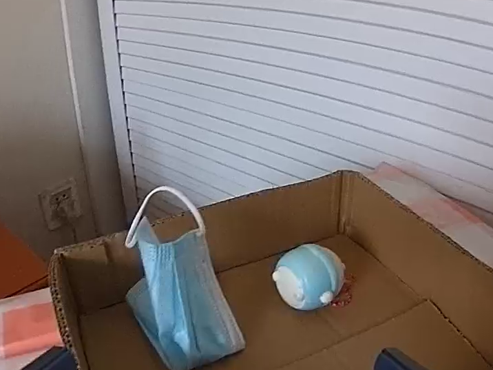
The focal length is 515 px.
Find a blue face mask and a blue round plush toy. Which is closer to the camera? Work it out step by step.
Blue face mask: pixel (182, 300), depth ≈ 30.2 cm
Blue round plush toy: pixel (311, 276), depth ≈ 34.5 cm
Comparison: 30.2 < 34.5
Closer: blue face mask
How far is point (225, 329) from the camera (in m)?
0.329
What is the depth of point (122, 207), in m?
1.089
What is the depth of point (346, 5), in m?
0.523
